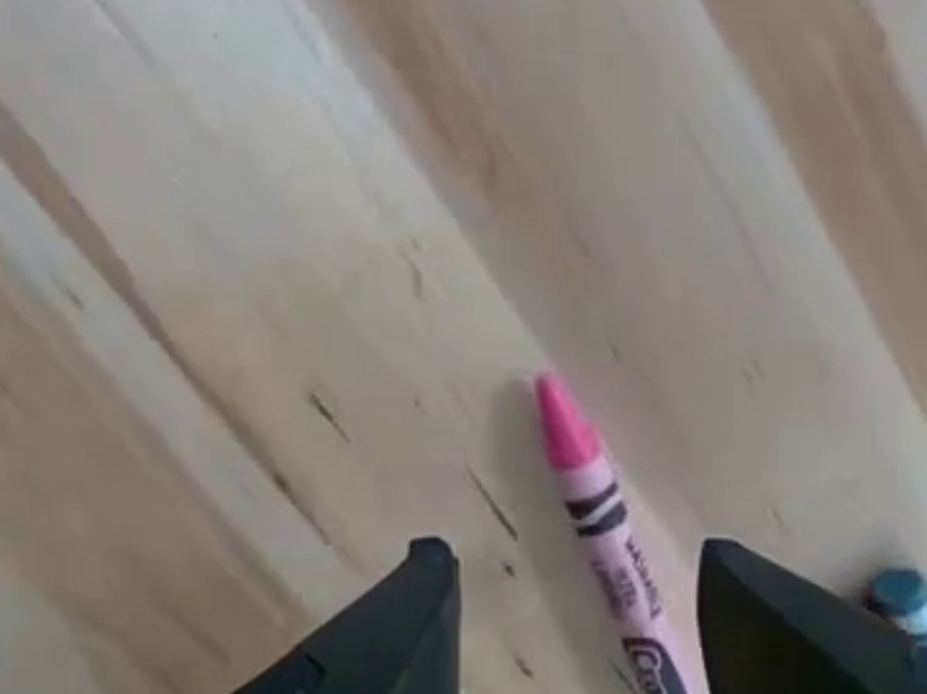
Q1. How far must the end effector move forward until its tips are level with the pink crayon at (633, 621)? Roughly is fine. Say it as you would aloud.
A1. one inch

